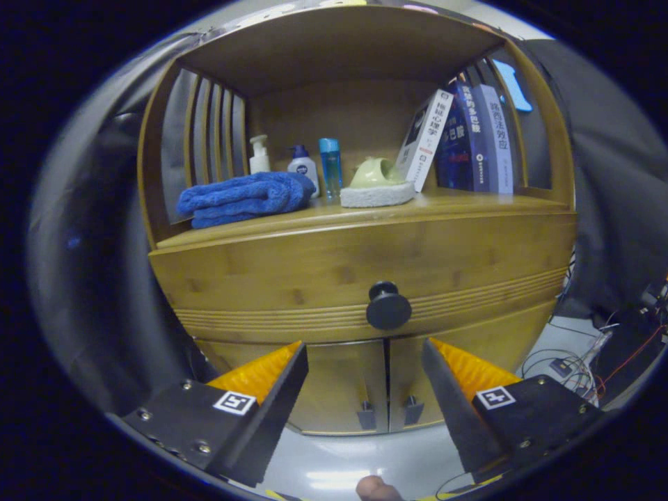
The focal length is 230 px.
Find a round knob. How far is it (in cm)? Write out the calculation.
Position in the image: (389, 310)
Edges: (368, 304), (411, 307)
Span in the image = √((411 − 368)² + (307 − 304)²) = 43 px
Physical span ≈ 3.7 cm
Distance = focal length × physical span / span in the image = 230 × 3.7 / 43 = 19.8 cm
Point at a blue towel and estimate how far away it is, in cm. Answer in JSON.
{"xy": [262, 193], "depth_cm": 23.5}
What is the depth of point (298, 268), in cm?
20.2
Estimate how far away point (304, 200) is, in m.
0.277
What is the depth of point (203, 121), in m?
0.247
